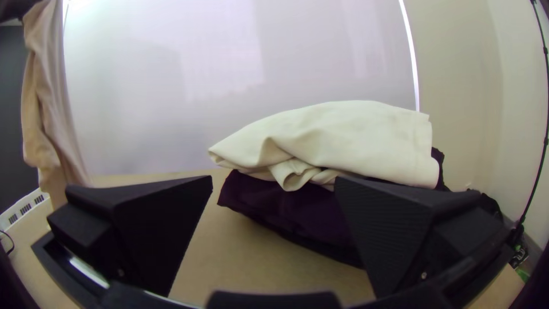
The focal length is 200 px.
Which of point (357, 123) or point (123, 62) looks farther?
point (123, 62)

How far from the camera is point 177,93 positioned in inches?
25.40

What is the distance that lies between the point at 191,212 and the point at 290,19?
2.160ft

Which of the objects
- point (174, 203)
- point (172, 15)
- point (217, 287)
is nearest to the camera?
point (174, 203)

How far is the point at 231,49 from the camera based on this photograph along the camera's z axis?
610 mm

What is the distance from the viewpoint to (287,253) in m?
0.22

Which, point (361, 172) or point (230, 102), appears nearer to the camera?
point (361, 172)

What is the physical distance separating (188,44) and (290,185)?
628 mm

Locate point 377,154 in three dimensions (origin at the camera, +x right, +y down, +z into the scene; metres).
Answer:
(0.088, 0.020, 0.152)

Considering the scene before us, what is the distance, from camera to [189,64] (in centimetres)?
62.0

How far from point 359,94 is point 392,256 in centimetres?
66.7

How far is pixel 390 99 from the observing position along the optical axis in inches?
25.24

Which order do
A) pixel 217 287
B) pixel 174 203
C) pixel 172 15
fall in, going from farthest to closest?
pixel 172 15, pixel 217 287, pixel 174 203

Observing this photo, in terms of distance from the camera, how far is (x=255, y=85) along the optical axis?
25.19 inches

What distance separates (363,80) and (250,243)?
0.62m

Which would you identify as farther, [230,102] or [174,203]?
[230,102]

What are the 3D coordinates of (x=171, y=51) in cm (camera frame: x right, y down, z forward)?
(-37.9, -29.1, 60.8)

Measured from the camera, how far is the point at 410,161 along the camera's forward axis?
14.0cm

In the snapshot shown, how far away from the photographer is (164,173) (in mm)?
571

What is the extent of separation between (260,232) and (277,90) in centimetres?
47.2

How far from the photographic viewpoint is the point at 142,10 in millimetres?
560

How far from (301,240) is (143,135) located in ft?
2.47

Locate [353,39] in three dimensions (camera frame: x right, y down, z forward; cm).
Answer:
(27.5, -32.1, 59.7)
